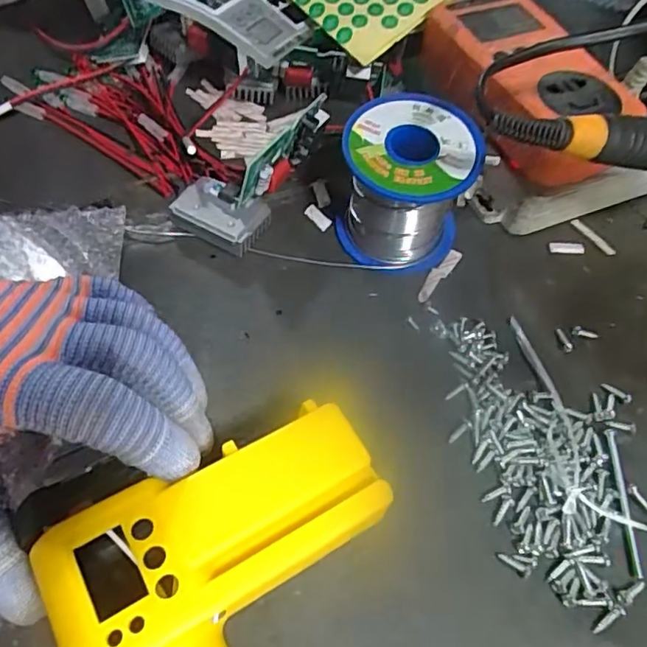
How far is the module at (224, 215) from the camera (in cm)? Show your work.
Endpoints: (180, 193), (261, 233)
Actual size ≈ 4.8 cm
Apparent size = √((261 − 180)² + (233 − 193)²) = 90 px
Focal length ≈ 570 px
Depth = focal length × actual size ÷ apparent size = 570 × 4.8 ÷ 90 = 30.4 cm
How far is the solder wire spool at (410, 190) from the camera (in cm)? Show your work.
Endpoints: (409, 93), (409, 268)
Actual size ≈ 9.0 cm
Apparent size = 268 − 93 = 175 px
Depth = focal length × actual size ÷ apparent size = 570 × 9.0 ÷ 175 = 29.3 cm
